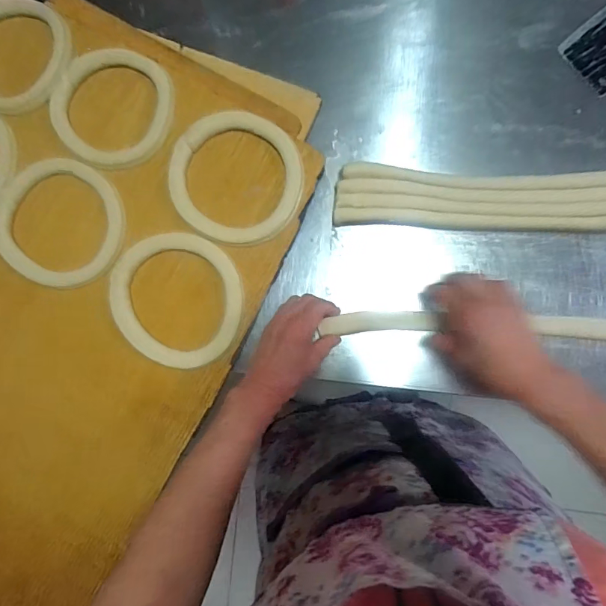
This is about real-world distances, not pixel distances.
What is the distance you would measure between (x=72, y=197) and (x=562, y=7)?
2.232ft

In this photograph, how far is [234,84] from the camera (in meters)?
0.552

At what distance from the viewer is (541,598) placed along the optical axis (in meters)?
0.212

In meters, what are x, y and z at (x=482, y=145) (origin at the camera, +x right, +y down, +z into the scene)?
(0.221, -0.194, 0.525)

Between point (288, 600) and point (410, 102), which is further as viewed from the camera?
point (410, 102)

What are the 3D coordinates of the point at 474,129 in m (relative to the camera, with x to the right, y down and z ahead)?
(0.212, -0.214, 0.524)

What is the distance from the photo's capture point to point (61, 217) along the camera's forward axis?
1.898 feet

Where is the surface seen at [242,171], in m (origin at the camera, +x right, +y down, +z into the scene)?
(-0.075, -0.164, 0.532)

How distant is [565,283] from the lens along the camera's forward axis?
1.636 feet

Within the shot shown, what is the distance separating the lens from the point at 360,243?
1.747ft

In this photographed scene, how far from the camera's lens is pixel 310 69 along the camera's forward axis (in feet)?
1.852

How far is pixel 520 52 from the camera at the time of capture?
1.717 ft

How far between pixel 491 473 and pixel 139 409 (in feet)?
1.352

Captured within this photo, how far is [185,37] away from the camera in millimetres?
589

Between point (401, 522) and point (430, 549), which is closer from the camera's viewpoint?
point (430, 549)

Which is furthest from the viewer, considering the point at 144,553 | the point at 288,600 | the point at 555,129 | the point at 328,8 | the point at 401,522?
the point at 328,8

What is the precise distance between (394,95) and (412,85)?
0.081 feet

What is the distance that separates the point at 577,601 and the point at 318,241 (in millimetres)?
409

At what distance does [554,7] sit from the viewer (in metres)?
0.538

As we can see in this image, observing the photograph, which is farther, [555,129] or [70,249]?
[70,249]

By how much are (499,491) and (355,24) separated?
580 mm

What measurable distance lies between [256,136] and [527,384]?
1.353 ft

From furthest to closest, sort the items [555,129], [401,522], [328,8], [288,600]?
[328,8], [555,129], [401,522], [288,600]
